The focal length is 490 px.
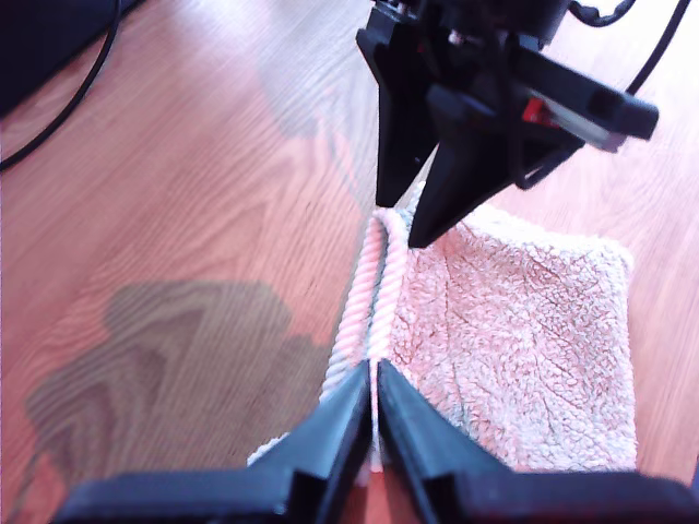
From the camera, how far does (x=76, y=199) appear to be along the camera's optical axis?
0.29m

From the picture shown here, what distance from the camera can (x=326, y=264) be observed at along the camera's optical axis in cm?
28.5

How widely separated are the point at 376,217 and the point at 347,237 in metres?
0.03

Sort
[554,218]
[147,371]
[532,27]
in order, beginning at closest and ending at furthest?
[532,27], [147,371], [554,218]

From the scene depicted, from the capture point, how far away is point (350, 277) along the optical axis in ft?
0.93

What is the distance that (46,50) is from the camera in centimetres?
31.6

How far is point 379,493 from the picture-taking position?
9.57 inches

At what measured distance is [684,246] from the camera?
1.015 feet

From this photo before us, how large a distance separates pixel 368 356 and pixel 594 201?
0.18m

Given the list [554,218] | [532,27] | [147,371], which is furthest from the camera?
[554,218]

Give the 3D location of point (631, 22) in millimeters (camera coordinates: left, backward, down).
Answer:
(-209, -377, -187)

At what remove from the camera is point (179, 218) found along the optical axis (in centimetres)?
28.8

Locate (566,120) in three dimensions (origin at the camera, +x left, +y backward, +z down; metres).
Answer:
(-0.070, -0.165, -0.049)

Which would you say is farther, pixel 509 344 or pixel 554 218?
pixel 554 218

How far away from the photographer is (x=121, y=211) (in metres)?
0.29

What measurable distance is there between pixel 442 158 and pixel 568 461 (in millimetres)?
158

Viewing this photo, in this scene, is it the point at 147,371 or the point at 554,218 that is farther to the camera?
the point at 554,218

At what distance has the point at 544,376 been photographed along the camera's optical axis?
253 mm

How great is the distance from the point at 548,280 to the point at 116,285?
234 millimetres

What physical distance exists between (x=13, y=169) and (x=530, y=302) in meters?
0.30

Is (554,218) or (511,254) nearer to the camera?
(511,254)

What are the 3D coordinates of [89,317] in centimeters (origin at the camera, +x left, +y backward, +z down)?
(14.2, -26.3, 2.6)

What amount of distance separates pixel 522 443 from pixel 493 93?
163 millimetres
